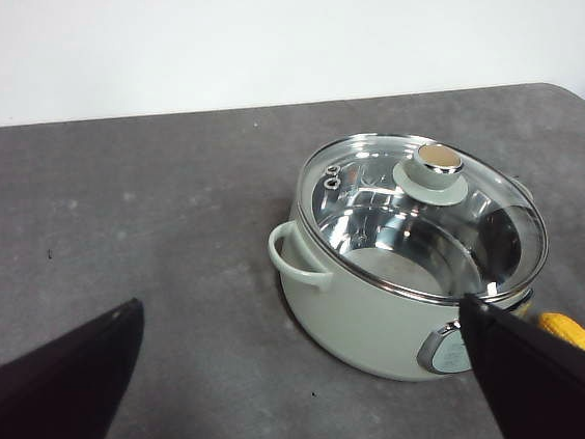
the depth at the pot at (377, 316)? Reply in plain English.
Measured from the camera, the pot at (377, 316) is 0.391 m away.
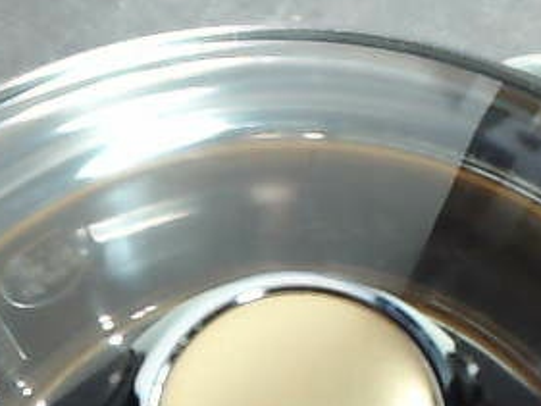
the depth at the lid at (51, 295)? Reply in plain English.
Measured from the camera, the lid at (51, 295) is 0.204 m away.
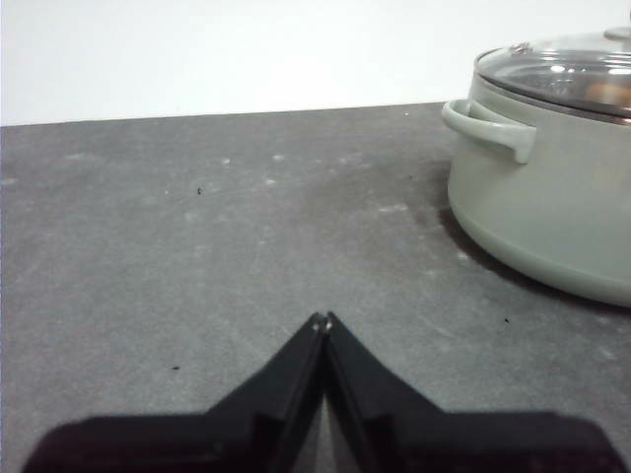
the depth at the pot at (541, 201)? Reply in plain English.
Measured from the camera, the pot at (541, 201) is 0.295 m away.
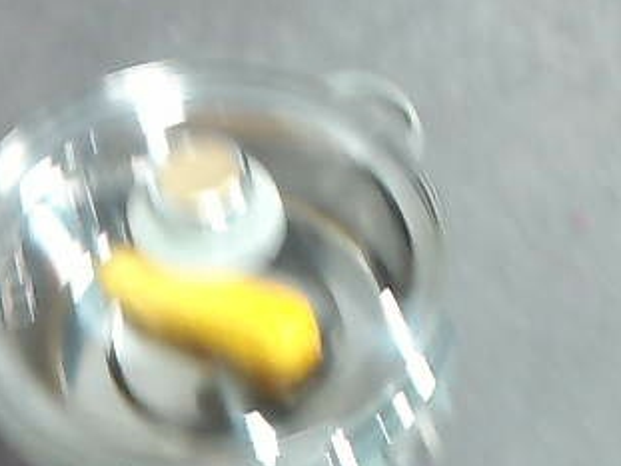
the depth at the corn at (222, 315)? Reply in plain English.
Measured from the camera, the corn at (222, 315) is 0.492 m away.
